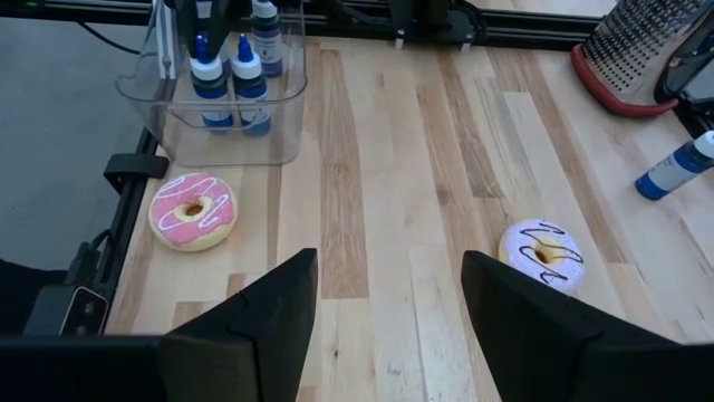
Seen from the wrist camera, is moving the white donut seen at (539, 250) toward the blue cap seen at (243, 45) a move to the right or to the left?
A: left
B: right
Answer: A
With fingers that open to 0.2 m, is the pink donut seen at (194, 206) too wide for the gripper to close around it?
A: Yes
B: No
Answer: B
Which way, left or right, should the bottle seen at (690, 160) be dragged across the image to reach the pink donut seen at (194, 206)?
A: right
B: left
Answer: B
